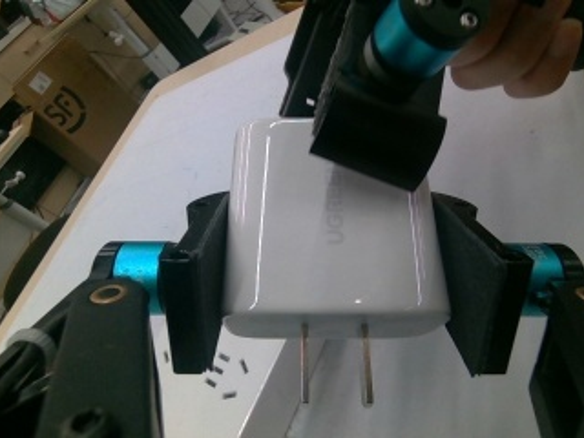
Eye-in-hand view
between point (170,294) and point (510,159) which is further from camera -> point (510,159)
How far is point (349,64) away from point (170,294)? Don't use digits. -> seven centimetres
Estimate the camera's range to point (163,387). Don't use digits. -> twenty centimetres
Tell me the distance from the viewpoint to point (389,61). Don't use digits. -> ten centimetres
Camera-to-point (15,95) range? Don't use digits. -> two hundred nineteen centimetres
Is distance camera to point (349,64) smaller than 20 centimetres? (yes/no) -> yes
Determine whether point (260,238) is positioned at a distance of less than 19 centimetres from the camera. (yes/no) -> yes
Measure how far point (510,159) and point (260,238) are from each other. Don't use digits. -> seventeen centimetres
